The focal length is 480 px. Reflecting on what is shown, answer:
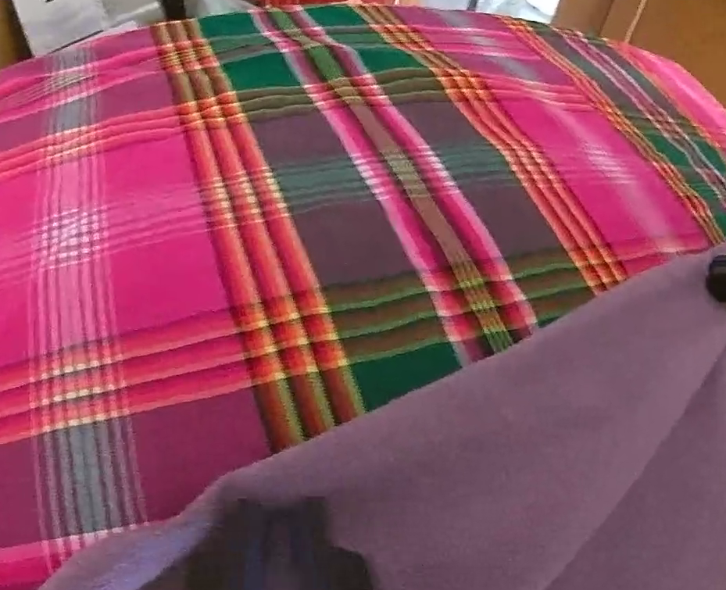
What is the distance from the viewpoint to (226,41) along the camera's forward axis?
264 mm

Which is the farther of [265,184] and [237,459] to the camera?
[265,184]

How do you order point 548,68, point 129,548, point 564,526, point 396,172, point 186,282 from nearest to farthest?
point 129,548, point 564,526, point 186,282, point 396,172, point 548,68

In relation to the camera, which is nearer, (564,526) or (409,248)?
(564,526)

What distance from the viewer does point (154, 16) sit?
91.0 centimetres

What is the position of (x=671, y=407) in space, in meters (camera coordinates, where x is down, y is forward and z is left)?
(0.035, 0.154, -0.120)

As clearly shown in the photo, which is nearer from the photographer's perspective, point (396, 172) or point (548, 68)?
point (396, 172)

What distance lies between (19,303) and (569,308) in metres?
0.207

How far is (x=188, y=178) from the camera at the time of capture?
7.38 inches

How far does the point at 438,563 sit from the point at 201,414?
0.080 metres

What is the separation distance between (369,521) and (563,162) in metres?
0.206

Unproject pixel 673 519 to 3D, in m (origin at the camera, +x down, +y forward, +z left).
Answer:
(0.071, 0.132, -0.115)

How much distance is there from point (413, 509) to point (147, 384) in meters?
0.088

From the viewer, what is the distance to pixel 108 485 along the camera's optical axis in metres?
0.116

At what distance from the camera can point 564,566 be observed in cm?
11.8

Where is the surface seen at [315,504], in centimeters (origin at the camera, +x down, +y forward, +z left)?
(5.0, 10.8, 1.1)

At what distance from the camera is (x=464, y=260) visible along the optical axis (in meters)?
0.181

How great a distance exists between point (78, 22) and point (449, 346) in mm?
1049

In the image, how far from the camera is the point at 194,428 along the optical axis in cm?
13.0

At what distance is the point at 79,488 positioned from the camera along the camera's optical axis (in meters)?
0.113

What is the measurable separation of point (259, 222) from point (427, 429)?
0.324 ft

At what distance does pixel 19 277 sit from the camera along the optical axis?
15.1 centimetres

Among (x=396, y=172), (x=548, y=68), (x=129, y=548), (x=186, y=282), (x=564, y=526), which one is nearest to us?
(x=129, y=548)
